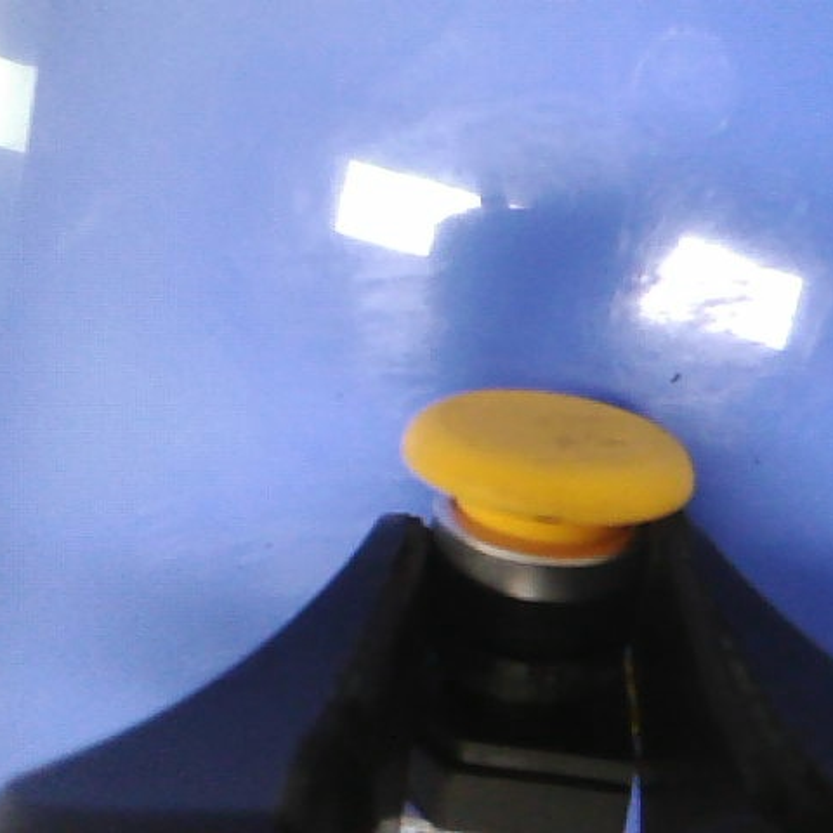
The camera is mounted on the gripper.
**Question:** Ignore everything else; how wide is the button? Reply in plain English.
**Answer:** It measures about 4.0 centimetres.

